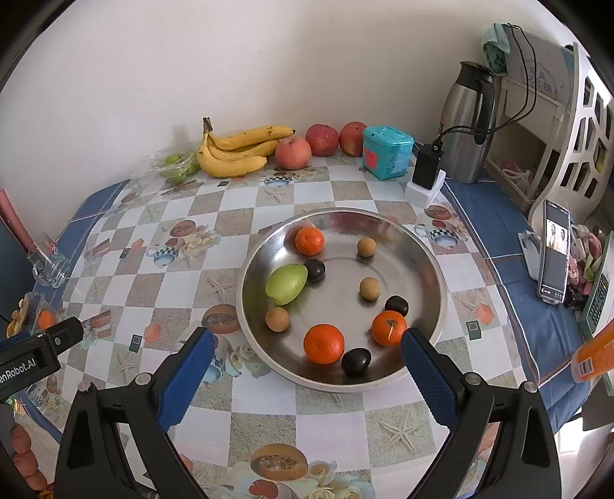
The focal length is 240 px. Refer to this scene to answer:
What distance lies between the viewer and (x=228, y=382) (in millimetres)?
217

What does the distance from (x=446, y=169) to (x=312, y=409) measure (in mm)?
516

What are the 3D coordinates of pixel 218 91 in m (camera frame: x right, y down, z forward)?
(-0.207, -0.407, 0.419)

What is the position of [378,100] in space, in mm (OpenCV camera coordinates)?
(174, -390, 443)

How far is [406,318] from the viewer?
24.5cm

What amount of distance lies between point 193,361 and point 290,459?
0.542 ft

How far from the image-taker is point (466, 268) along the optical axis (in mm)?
279

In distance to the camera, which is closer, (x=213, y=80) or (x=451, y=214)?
(x=451, y=214)

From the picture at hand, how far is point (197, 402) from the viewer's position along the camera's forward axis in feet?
0.663

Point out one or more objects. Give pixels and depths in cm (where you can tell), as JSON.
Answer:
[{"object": "steel thermos", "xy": [468, 123]}, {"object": "teal box", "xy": [388, 152], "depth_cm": 36.2}, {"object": "steel tray", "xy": [418, 246], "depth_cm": 27.1}, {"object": "charger", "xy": [426, 171], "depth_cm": 32.3}, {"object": "green pear-like fruit", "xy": [287, 284], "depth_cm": 25.1}, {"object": "stand", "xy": [529, 255]}]

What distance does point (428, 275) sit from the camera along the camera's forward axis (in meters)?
0.254

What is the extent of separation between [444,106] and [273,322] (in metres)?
0.532

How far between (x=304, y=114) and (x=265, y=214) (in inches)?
11.87

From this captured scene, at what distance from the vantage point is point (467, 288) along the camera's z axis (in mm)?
260

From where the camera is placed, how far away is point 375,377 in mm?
190

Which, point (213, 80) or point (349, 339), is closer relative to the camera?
point (349, 339)

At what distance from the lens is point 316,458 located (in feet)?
0.537

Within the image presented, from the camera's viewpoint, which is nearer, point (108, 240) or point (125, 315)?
point (125, 315)
